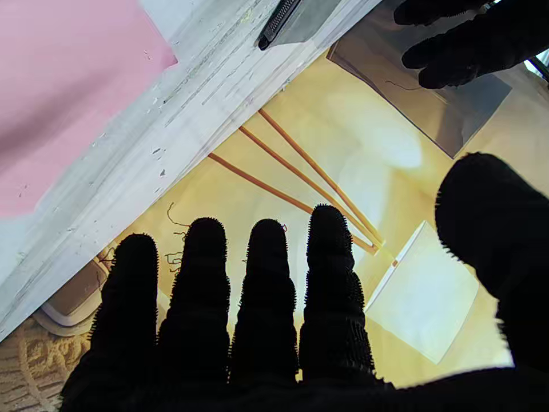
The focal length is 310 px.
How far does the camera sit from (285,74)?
59.5 cm

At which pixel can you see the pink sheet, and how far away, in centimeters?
(2,109), 13.6 centimeters

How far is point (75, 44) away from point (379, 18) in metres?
0.915

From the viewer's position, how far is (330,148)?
2.164 feet

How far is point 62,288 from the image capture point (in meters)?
0.465

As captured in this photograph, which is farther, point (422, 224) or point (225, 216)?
point (422, 224)

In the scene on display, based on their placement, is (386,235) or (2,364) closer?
(2,364)

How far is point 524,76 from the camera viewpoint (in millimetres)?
915

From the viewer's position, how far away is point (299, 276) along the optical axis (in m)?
0.548

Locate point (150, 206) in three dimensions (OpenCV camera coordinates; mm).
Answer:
(-217, 1, 532)

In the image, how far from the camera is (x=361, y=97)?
73.5 centimetres

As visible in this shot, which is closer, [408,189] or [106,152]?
[106,152]

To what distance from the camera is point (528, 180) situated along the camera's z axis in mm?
788

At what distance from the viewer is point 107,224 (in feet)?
1.353

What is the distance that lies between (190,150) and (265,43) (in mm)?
195

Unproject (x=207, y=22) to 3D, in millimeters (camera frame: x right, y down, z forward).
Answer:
(-49, -134, 225)

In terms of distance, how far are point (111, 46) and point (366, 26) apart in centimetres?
84.3

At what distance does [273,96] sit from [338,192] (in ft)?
0.811
